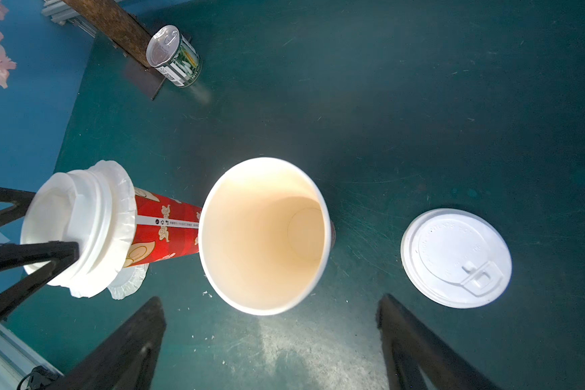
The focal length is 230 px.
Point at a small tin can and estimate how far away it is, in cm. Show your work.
Location: (172, 55)
Edges: (158, 70), (190, 44)
Size in the image = sqrt((190 - 158)^2 + (70 - 44)^2) = 41 px
Real size ≈ 7.1 cm
Depth = focal length * real size / size in the image = 230 * 7.1 / 41 = 39.8 cm
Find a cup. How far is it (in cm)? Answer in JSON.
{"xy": [239, 220], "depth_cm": 18.4}
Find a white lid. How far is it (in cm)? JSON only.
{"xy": [456, 259], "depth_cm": 22.3}
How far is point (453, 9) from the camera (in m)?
0.29
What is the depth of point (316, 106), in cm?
33.0
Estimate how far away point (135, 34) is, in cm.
41.7
